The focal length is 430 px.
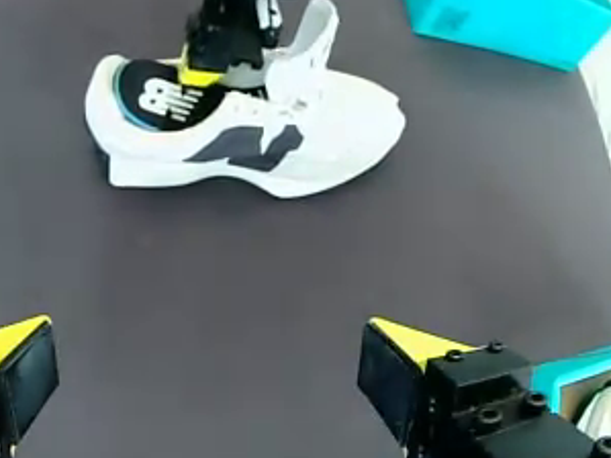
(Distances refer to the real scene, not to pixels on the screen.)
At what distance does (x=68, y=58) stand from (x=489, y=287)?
1.695 ft

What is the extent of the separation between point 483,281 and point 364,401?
17.3cm

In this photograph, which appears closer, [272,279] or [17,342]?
[17,342]

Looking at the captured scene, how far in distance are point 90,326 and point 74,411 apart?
0.260 feet

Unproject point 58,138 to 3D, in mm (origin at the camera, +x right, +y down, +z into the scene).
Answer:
(-241, -86, 365)

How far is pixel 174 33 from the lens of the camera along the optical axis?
42.9 cm

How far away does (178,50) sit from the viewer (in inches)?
16.69

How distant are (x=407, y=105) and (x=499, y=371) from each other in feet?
1.397

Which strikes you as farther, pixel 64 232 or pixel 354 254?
pixel 354 254

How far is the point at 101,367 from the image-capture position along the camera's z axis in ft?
1.054

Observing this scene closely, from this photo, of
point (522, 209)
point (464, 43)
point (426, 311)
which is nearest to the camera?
point (426, 311)

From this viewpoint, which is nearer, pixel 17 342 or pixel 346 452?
pixel 17 342

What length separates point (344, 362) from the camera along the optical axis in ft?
1.220

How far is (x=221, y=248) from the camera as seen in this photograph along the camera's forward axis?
37.5 cm

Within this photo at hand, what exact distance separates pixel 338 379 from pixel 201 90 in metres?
0.272

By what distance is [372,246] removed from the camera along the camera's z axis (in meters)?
0.408

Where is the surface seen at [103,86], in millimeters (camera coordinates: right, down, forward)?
(-145, -102, 273)

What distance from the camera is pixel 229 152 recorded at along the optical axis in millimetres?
333

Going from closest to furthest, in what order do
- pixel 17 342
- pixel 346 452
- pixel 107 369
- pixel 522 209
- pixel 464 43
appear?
pixel 17 342 < pixel 107 369 < pixel 346 452 < pixel 522 209 < pixel 464 43

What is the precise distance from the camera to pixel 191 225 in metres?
0.374

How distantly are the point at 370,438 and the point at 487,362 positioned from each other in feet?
1.043

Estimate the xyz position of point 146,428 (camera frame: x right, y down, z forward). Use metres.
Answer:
(-0.123, 0.172, 0.317)

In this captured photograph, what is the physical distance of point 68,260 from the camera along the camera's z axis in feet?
1.107
